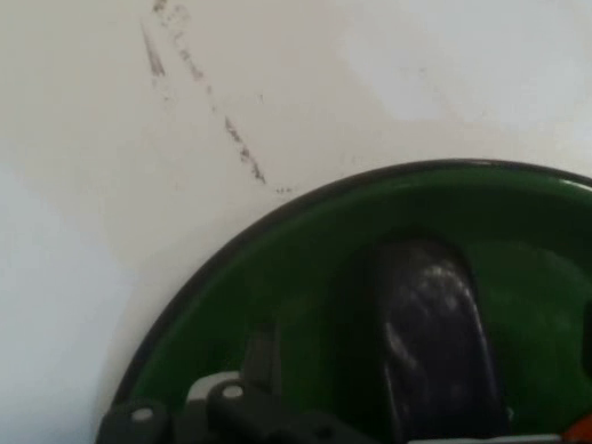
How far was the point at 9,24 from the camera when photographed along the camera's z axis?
0.256m

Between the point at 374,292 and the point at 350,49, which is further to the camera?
the point at 350,49

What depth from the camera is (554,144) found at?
9.36 inches

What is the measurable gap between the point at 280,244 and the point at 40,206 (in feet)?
0.303

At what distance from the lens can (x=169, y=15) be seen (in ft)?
0.829

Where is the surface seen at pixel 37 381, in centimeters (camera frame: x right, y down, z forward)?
(-8.8, 5.4, 23.7)

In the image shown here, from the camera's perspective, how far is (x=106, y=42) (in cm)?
25.3

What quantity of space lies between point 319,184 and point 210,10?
0.076 metres

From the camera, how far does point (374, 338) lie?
0.660 ft

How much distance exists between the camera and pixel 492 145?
239mm

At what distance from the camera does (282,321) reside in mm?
227

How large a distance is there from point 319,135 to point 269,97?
23 mm

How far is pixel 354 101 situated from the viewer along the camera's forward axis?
0.244 m

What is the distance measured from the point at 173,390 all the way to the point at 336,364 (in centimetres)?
5.3

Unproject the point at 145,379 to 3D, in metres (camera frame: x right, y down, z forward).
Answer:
(-0.045, 0.047, 0.208)

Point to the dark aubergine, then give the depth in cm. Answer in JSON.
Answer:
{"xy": [433, 333], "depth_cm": 19.5}

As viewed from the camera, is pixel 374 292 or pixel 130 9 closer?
pixel 374 292

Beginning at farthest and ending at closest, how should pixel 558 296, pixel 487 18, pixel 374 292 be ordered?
pixel 487 18, pixel 558 296, pixel 374 292
